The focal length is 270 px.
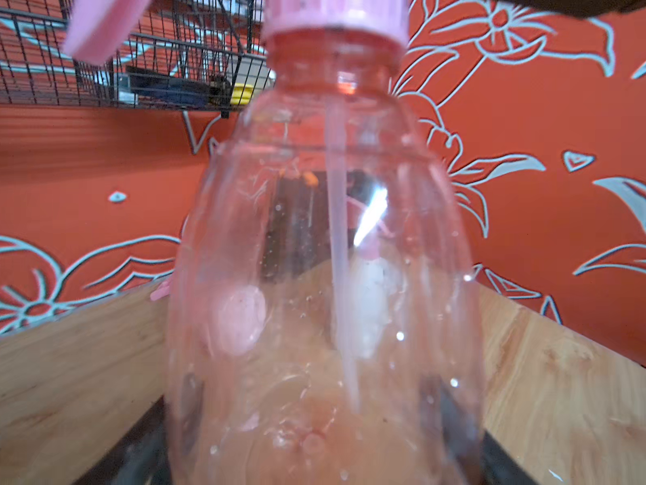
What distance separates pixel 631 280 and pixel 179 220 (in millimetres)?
788

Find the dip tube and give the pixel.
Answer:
(338, 251)

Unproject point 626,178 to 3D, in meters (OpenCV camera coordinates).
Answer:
(0.497, -0.099, 0.454)

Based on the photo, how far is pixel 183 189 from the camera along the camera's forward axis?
449 millimetres

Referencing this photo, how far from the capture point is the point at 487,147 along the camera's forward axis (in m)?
0.57

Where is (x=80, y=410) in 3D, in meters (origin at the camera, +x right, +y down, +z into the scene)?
(-0.245, 0.158, 0.271)

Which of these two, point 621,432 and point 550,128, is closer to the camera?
point 621,432

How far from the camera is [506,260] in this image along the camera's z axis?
1.990 feet

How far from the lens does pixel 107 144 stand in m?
0.35

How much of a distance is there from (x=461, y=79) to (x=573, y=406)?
0.56 m

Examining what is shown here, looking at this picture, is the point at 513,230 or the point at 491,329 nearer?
the point at 491,329

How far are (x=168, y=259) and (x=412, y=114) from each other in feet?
2.01

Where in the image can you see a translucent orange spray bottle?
(322, 273)

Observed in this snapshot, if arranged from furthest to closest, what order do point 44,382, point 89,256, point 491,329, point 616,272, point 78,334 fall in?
1. point 616,272
2. point 491,329
3. point 89,256
4. point 78,334
5. point 44,382

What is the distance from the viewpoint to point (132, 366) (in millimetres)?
317

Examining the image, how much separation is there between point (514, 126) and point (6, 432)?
816 mm

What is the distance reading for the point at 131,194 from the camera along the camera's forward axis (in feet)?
1.29

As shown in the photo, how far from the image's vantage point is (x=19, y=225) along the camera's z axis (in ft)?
1.04

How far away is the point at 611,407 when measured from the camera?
0.37 meters
